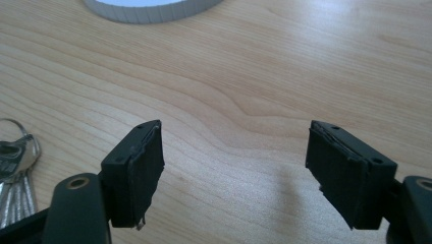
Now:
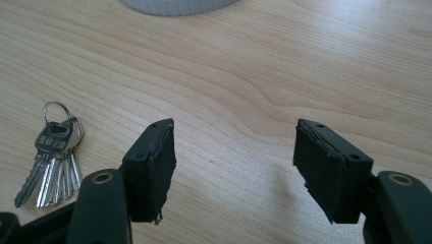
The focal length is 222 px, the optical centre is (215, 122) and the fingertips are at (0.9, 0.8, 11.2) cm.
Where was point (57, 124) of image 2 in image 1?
[8, 144]
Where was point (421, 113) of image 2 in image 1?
[392, 119]
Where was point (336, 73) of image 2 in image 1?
[309, 81]
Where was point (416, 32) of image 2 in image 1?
[384, 38]
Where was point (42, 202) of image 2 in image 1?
out of view
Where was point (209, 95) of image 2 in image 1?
[179, 106]
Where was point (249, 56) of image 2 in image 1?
[221, 64]
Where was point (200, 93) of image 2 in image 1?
[169, 104]
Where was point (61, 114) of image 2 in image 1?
[15, 131]
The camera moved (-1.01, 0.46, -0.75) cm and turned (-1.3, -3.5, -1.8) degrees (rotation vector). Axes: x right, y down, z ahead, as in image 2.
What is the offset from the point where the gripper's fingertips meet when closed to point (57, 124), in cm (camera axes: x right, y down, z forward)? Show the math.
In image 1: (8, 144)
Lens distortion: small
Without the rotation = (8, 144) rotated by (1.3, 3.5, 1.8) degrees = (32, 132)
Shift in x = 32 - 57 = -25 px
Pixels from centre = 32 - 215 = -183 px
Depth = (focal length * move right - pixels from centre * move ahead) / shift = (222 * (-1.01) - (-183) * (-0.75)) / (-25) = (-224.22 - 137.25) / (-25) = -361.47 / (-25) = 14.5 cm
Right of the camera = (x - centre x) * depth / focal length = (57 - 215) * 14.5 / 222 = -10.3 cm
Down from the camera = (y - centre y) * depth / focal length = (124 - 122) * 14.5 / 222 = 0.1 cm
From the fingertips = (right, down, depth) - fingertips = (-10.3, 0.1, 14.5) - (0.9, 0.8, 11.2) = (-11.2, -0.7, 3.3) cm
Would closing now pinch that exact spot? no
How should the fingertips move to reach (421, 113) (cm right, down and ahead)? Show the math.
In image 1: (392, 119)
Lens distortion: small
Without the rotation = (392, 119) rotated by (1.3, 3.5, 1.8) degrees = (415, 120)
Shift in y = 120 - 113 = 7 px, too small to triangulate
Depth: about 13.7 cm
Right of the camera: about 12.9 cm
Down from the camera: about -0.6 cm
From the fingertips = (right, down, depth) - fingertips = (12.9, -0.6, 13.7) - (0.9, 0.8, 11.2) = (12.0, -1.4, 2.5) cm
Would closing now pinch that exact spot? no
